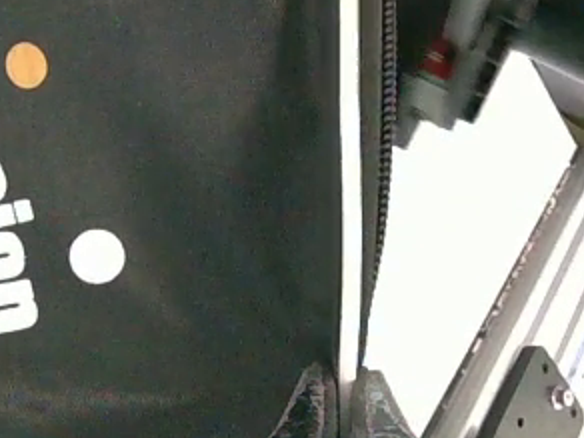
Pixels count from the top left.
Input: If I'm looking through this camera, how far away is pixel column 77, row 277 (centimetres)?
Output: 16.1
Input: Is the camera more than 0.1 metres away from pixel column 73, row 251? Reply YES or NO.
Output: YES
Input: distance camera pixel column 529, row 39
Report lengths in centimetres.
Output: 19.2
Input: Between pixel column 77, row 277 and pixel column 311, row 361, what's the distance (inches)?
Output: 2.0
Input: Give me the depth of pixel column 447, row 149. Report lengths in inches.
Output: 16.6
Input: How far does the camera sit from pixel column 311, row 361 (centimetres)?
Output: 15.0
